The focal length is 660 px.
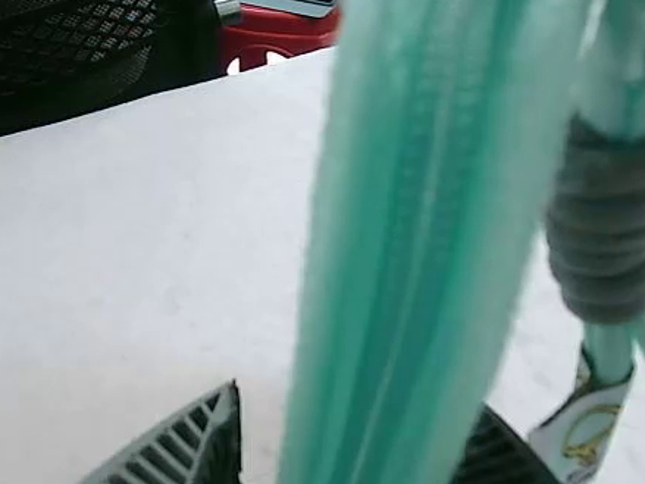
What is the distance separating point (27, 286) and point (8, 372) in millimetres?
50

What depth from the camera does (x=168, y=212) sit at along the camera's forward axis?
0.348m

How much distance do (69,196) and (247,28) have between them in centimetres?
72.7

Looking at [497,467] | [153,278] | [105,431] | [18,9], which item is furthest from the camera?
[18,9]

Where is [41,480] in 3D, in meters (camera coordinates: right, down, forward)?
(-0.104, 0.089, 0.238)

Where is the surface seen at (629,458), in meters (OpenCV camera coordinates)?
(0.115, 0.081, 0.255)

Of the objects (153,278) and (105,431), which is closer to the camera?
(105,431)

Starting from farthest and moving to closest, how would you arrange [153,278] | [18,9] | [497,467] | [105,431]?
[18,9], [153,278], [105,431], [497,467]

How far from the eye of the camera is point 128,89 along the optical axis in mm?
685

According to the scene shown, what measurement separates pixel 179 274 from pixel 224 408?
196 mm

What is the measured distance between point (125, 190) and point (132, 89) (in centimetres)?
37.5

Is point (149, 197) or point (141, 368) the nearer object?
point (141, 368)

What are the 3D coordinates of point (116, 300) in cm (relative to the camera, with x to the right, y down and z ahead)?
(-9.6, 2.7, 30.4)

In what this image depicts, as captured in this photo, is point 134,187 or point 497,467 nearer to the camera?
point 497,467

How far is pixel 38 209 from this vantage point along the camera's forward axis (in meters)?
0.346

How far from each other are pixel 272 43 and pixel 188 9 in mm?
392

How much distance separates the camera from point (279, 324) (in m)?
0.297

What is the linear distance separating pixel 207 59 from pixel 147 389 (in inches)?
20.10

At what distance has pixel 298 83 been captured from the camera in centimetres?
44.2

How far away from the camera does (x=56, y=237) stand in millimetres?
332

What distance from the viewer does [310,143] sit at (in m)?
0.397

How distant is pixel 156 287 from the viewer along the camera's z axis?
0.310 metres

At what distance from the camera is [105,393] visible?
26.6 centimetres
